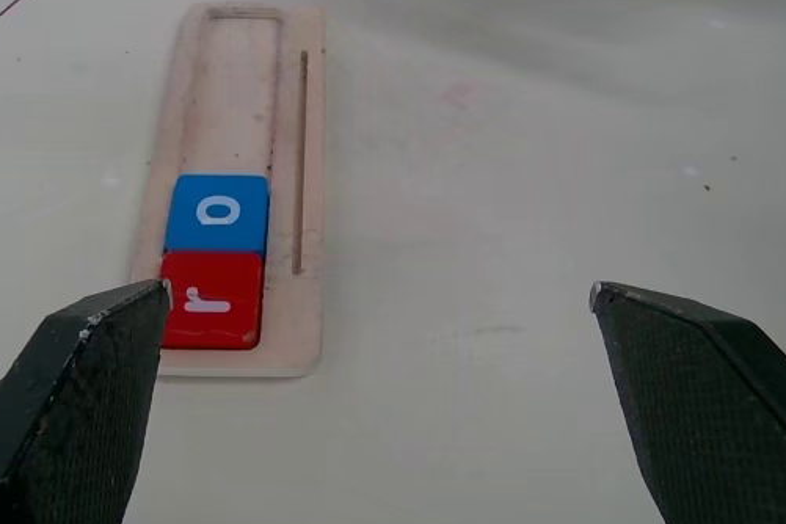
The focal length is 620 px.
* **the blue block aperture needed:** 1.1 in.
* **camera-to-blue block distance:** 7.2 in.
